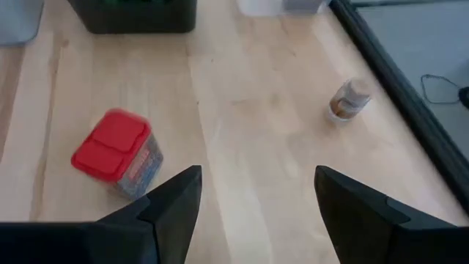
Is the jar too wide for the jaws at an opening of 2 centimeters?
Yes.
Which way, left or right, should the red tin seen at (116,152) be dragged across the image to reach the jar?
right
Relative to the jar, is the red tin seen at (116,152) up or down in the image?
down
Tell me whether the red tin seen at (116,152) has to head closer to the camera or farther from the camera to reach the jar.
farther
